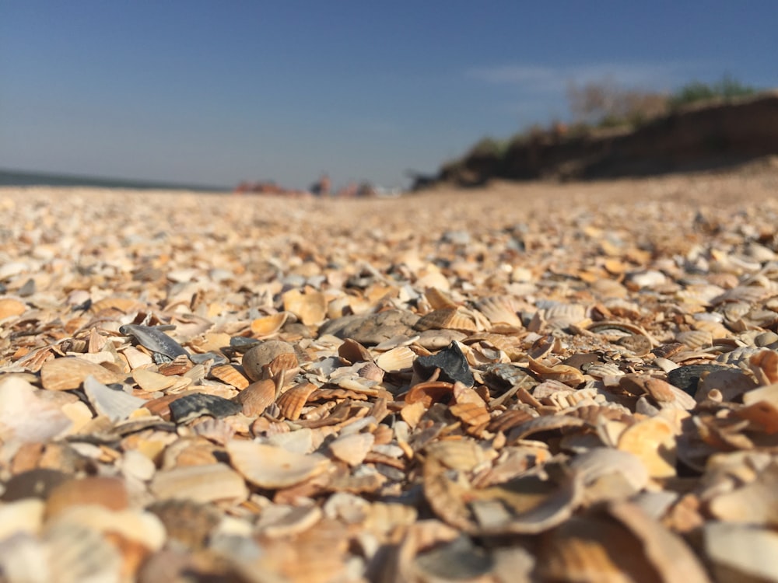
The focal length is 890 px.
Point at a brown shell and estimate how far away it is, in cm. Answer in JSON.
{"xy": [72, 373], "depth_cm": 28.6}
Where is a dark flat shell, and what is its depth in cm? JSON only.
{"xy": [202, 407], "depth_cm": 27.4}
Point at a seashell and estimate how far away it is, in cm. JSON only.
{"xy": [274, 464], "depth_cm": 24.4}
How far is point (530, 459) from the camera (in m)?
0.246
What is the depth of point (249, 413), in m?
0.284
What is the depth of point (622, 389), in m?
0.286
